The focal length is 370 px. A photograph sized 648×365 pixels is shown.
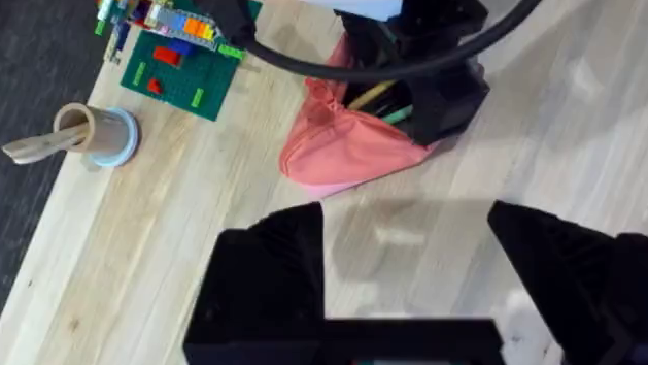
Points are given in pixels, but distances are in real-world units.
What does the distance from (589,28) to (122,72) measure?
0.562 metres

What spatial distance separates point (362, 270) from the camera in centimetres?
40.6

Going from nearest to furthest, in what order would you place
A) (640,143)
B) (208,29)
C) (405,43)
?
1. (405,43)
2. (640,143)
3. (208,29)

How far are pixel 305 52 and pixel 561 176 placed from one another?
0.307 metres

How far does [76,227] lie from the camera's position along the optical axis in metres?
0.511

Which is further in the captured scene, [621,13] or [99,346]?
[99,346]

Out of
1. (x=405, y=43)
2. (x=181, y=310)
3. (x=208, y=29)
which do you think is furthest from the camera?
(x=181, y=310)

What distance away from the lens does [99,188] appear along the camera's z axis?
1.668 feet

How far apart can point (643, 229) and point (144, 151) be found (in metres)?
0.558

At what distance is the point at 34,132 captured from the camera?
5.690 feet

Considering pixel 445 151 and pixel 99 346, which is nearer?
pixel 445 151

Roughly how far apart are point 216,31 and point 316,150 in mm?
187

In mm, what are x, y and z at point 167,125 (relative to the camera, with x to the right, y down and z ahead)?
(-205, -75, 491)

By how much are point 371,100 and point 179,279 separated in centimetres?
31.5

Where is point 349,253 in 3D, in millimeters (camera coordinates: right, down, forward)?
(28, 78, 412)

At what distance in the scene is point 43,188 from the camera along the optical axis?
1.701 m

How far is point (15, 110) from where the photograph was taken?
1.773 metres

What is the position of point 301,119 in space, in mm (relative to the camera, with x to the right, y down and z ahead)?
(-21, -59, 349)

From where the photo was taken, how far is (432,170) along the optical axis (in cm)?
39.9

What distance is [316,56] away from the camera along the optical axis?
44.7 centimetres

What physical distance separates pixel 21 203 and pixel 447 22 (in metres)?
2.102

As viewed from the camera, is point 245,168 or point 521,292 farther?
point 245,168

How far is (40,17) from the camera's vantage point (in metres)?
1.774
